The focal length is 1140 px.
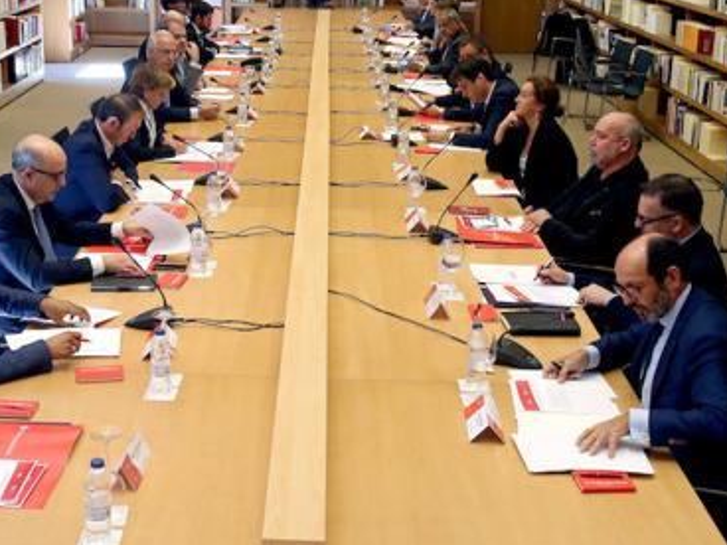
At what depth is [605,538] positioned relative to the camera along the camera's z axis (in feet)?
8.16

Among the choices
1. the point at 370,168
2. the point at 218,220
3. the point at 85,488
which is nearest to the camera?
the point at 85,488

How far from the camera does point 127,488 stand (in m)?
2.57

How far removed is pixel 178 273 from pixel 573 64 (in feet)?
29.4

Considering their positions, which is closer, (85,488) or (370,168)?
(85,488)

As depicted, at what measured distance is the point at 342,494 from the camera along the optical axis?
2.62 meters

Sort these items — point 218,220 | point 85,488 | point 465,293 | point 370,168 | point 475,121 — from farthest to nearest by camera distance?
point 475,121, point 370,168, point 218,220, point 465,293, point 85,488

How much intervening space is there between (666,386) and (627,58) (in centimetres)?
852

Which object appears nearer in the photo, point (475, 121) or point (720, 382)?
point (720, 382)

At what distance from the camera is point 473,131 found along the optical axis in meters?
6.98

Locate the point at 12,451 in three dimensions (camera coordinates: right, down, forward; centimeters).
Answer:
(-85, 43, 273)

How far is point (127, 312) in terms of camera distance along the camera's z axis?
3.65 meters

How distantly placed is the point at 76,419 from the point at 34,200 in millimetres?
1404

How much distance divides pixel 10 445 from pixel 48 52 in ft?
38.2

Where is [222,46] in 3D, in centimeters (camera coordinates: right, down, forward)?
(-127, -203, 1011)

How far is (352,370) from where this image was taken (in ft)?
10.9

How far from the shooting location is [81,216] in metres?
4.85

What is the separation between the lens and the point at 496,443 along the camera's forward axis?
2.90 m

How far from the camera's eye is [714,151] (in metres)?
9.38

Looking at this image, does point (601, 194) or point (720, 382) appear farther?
point (601, 194)

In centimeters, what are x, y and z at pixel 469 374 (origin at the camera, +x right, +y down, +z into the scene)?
(30, 29, 330)

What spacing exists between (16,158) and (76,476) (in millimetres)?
1727

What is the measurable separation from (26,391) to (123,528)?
0.78 metres
